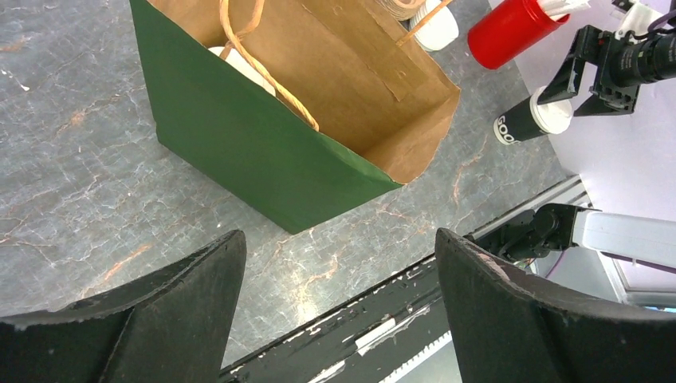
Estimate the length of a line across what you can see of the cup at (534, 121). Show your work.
Real span ~ 7.2 cm
Edge pixels: (520, 102), (543, 134)
Span in pixels = sqrt((543 - 520)**2 + (134 - 102)**2) = 39 px
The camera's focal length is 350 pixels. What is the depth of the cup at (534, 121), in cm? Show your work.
Distance from the camera = focal length * real span / span in pixels = 350 * 7.2 / 39 = 64.6 cm
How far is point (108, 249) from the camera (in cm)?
38.0
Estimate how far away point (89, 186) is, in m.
0.385
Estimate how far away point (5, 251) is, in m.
0.343
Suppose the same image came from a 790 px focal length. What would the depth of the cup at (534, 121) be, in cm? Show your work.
Distance from the camera = focal length * real span / span in pixels = 790 * 7.2 / 39 = 145.8 cm
